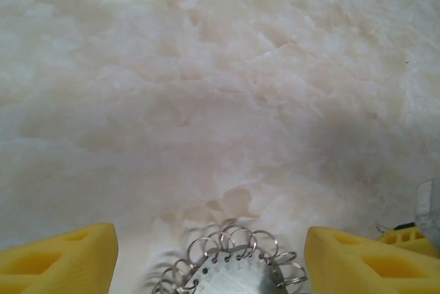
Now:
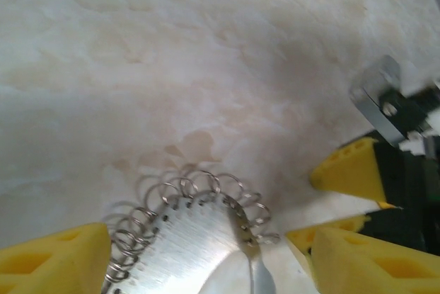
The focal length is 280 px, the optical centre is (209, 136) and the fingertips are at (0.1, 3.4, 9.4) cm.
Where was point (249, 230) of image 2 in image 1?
[284, 288]
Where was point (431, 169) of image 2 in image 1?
out of view
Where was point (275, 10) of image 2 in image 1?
[313, 72]
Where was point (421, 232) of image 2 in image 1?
out of view
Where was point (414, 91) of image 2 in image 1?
out of view
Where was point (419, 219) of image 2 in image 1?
out of view
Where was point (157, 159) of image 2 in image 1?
[200, 213]
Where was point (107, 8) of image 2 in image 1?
[163, 79]
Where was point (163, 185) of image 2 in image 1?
[203, 239]
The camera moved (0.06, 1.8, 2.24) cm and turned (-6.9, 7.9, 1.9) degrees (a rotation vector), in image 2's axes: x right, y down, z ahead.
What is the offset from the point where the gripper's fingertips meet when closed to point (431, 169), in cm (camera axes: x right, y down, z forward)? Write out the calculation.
Match in image 1: out of view, so can't triangulate
Depth ≈ 16.4 cm
Right of the camera ≈ 13.2 cm
Down from the camera ≈ 1.9 cm
Offset = (right, down, depth) - fingertips = (13.2, 1.9, 16.4) - (0.1, 3.4, 9.4) = (13.1, -1.5, 7.0) cm
Between the fingers? no
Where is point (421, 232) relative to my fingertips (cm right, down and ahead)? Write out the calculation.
Match in image 1: out of view, so can't triangulate
Depth ≈ 12.9 cm
Right of the camera ≈ 10.0 cm
Down from the camera ≈ 4.5 cm
Offset = (right, down, depth) - fingertips = (10.0, 4.5, 12.9) - (0.1, 3.4, 9.4) = (9.9, 1.1, 3.5) cm
Between the fingers? no
